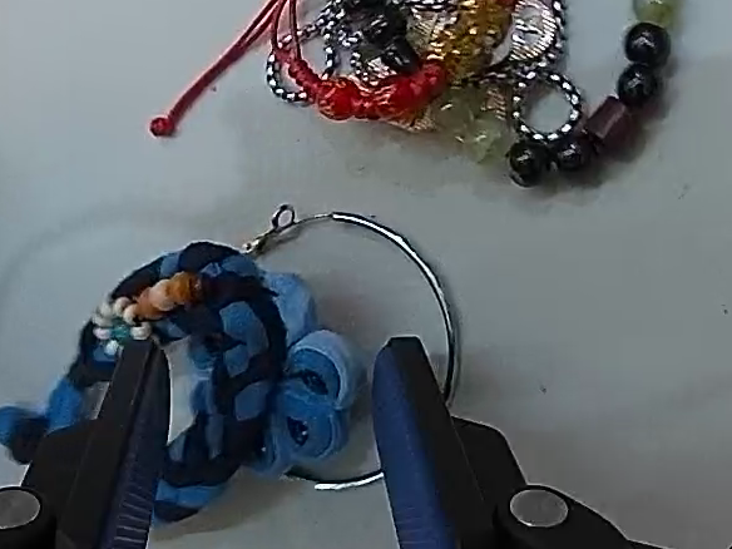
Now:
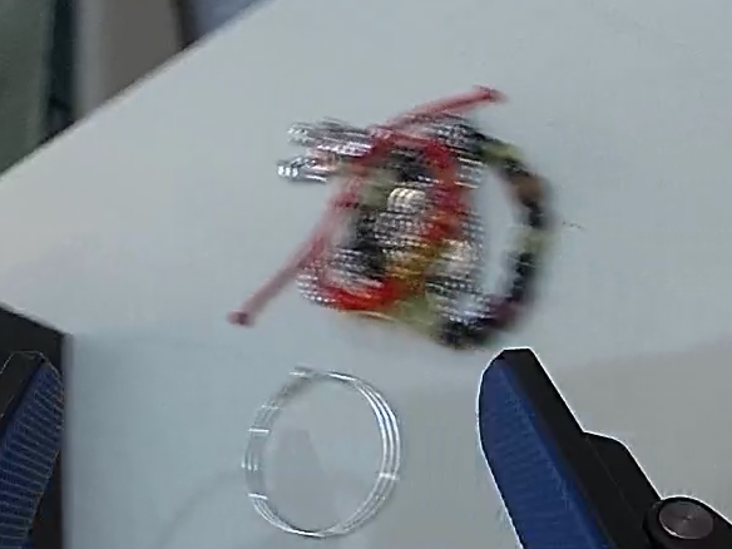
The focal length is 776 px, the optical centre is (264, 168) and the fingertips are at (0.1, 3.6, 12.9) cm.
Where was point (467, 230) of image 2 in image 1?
out of view
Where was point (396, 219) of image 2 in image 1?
out of view
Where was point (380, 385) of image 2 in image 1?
[413, 237]
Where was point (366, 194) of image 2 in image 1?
out of view
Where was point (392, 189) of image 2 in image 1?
out of view
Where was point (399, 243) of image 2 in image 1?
[427, 0]
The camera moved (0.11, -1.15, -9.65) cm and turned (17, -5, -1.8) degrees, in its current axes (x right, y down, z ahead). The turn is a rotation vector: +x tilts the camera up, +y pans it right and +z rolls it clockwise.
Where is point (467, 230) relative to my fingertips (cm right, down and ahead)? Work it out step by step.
In image 1: out of view, so can't triangulate
Estimated depth ≈ 22.4 cm
Right of the camera ≈ 6.0 cm
Down from the camera ≈ 1.9 cm
Offset = (right, down, depth) - fingertips = (6.0, 1.9, 22.4) - (0.1, 3.6, 12.9) = (5.9, -1.7, 9.5) cm
Would closing now pinch that exact spot? no
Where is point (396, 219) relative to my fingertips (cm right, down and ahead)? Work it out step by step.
In image 1: out of view, so can't triangulate
Estimated depth ≈ 23.2 cm
Right of the camera = (x - centre x) × depth / focal length = (396 - 264) × 23.2 / 776 = 3.9 cm
Down from the camera = (y - centre y) × depth / focal length = (219 - 168) × 23.2 / 776 = 1.5 cm
Offset = (right, down, depth) - fingertips = (3.9, 1.5, 23.2) - (0.1, 3.6, 12.9) = (3.8, -2.1, 10.3) cm
Would closing now pinch that exact spot? no
